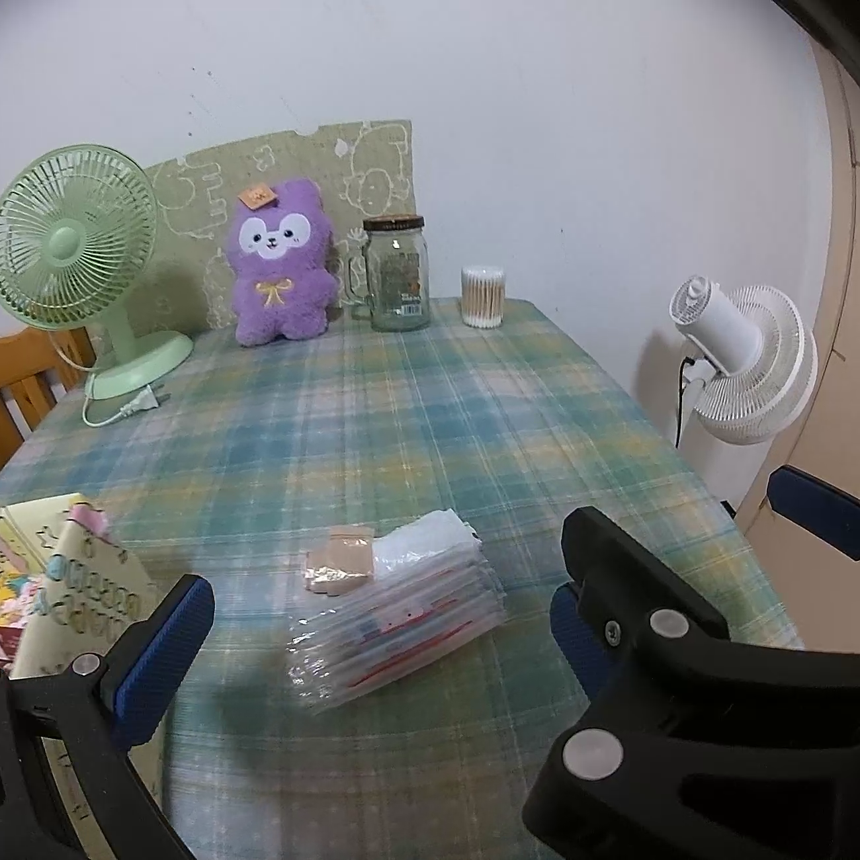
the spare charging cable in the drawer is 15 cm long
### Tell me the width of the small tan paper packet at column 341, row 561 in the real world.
3.6 cm

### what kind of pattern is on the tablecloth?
plaid checks

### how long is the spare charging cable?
15 cm

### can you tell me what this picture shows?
a table with a checked cloth holding a green fan, a purple plush toy, a glass jar, a tub of cotton swabs and some plastic packets, with a white fan off to the right and black and blue gripper parts in front.

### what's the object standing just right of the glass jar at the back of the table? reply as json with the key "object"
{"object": "container of cotton swabs"}

